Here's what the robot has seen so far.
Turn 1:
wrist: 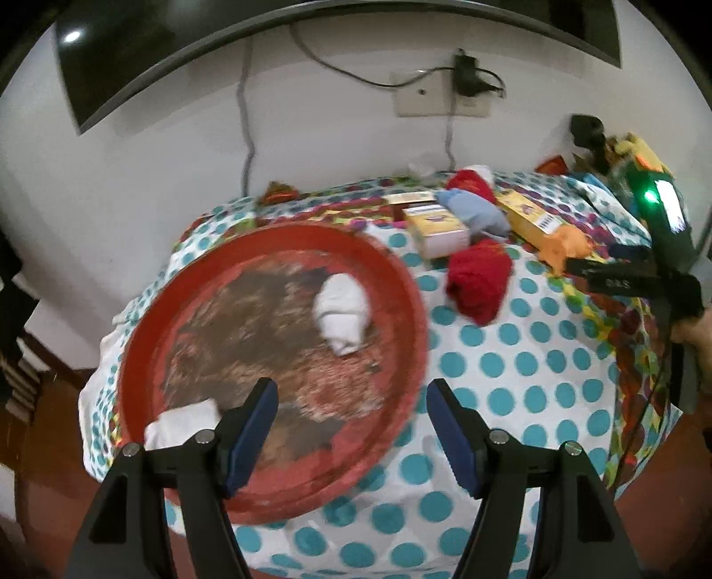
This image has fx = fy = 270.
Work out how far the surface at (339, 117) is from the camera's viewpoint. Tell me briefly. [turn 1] Looks like 35.9 centimetres.
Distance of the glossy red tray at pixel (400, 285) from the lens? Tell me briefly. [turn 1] Depth: 24.3 centimetres.
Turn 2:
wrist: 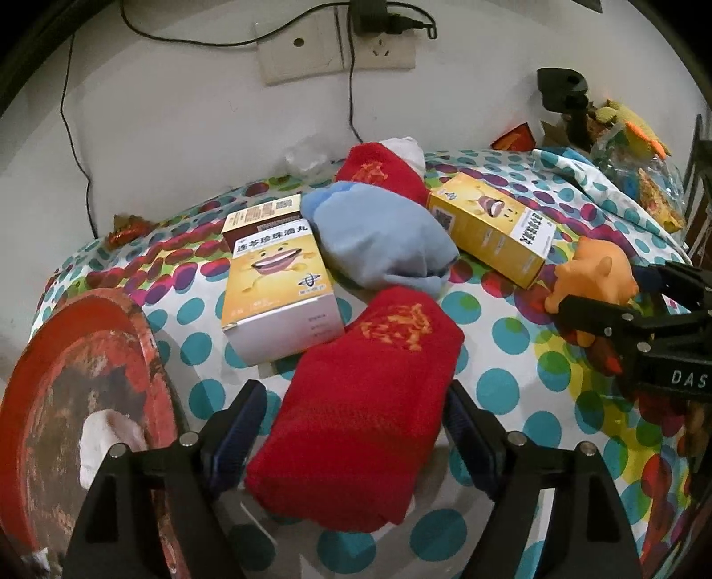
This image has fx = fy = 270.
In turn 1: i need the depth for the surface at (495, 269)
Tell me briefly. The surface at (495, 269) sits about 22.4 centimetres away.
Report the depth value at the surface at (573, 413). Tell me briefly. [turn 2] About 9.8 centimetres from the camera.
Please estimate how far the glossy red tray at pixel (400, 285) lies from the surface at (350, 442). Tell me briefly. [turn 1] It's about 14.0 centimetres.
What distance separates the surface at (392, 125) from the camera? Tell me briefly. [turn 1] Estimated at 37.3 centimetres.
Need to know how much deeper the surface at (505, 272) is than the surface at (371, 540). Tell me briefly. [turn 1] The surface at (505, 272) is 9.8 centimetres farther back.
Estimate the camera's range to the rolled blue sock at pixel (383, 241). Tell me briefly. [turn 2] The depth is 12.4 centimetres.
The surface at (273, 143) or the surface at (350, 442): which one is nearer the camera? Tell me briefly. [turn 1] The surface at (350, 442) is nearer the lens.
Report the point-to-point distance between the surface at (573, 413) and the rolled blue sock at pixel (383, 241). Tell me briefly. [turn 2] About 13.3 centimetres, straight-line.
